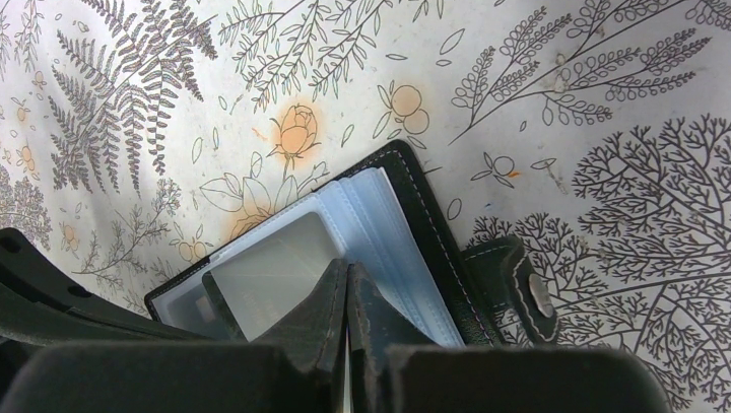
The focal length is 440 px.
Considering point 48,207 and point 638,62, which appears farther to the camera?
point 48,207

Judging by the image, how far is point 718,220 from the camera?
0.108 metres

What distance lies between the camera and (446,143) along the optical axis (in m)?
0.137

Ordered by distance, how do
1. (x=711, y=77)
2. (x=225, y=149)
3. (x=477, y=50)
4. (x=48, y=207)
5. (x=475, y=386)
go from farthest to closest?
(x=48, y=207), (x=225, y=149), (x=477, y=50), (x=711, y=77), (x=475, y=386)

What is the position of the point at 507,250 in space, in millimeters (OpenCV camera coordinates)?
(42, 13, 132)

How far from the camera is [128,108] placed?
20.9cm

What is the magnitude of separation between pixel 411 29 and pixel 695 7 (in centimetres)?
7.1

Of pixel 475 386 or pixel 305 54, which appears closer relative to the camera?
pixel 475 386

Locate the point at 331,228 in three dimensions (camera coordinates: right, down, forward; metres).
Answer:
(-0.012, 0.008, 0.152)

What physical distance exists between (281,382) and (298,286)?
0.410 ft

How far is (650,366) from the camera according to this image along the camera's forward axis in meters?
0.119

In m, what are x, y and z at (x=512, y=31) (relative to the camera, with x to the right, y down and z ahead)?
(0.040, -0.048, 0.123)

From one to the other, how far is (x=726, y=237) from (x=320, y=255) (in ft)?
0.373

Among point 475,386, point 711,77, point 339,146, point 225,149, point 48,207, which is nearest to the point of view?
point 475,386

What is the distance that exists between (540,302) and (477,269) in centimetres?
2.0

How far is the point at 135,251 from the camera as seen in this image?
224 mm

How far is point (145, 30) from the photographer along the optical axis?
195 mm

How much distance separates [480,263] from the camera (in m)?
0.136

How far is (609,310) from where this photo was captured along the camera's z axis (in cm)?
12.2

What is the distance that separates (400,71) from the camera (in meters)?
0.140

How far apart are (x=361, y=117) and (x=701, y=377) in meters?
0.120

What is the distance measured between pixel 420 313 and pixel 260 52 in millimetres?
112

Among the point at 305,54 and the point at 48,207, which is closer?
the point at 305,54
